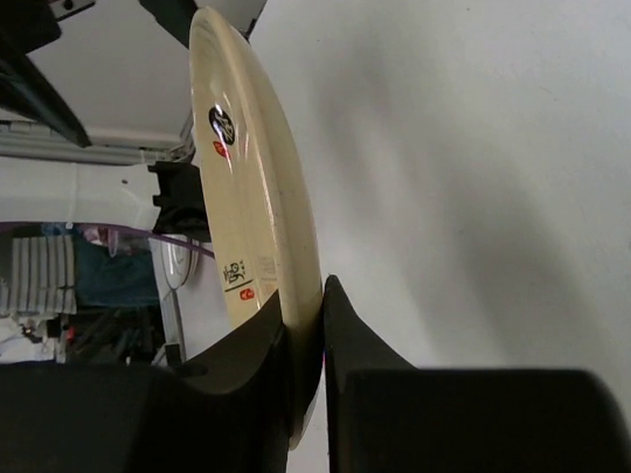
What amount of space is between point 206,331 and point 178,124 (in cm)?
40.7

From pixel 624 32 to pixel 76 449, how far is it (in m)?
0.322

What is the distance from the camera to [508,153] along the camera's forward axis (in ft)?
1.038

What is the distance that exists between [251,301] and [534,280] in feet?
0.642

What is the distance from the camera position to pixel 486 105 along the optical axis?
33.2 centimetres

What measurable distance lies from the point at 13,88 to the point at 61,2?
2.45 inches

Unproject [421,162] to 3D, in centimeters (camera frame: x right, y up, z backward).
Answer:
(9.1, 6.3, -38.8)

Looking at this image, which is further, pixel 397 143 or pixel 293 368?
pixel 397 143

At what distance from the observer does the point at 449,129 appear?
0.362 metres

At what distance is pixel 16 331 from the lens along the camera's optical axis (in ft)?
8.752

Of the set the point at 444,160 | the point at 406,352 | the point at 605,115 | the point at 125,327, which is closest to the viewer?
the point at 605,115

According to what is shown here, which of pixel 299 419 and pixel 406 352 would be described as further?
pixel 406 352

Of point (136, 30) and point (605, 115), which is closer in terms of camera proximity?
point (605, 115)

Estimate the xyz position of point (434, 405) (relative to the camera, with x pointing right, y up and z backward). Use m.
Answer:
(0.008, -0.012, -0.031)

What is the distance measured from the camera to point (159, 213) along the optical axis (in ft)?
1.756

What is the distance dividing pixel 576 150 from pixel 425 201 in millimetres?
130

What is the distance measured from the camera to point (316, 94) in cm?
53.0

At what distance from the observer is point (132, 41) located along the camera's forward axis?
72.2cm

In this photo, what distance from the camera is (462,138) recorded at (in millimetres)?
351

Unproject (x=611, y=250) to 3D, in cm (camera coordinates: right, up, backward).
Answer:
(17.4, -0.8, -25.9)

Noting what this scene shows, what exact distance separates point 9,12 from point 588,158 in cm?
33.0

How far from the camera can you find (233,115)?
0.607 ft

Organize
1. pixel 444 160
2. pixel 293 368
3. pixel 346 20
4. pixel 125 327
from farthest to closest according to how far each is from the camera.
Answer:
pixel 125 327, pixel 346 20, pixel 444 160, pixel 293 368
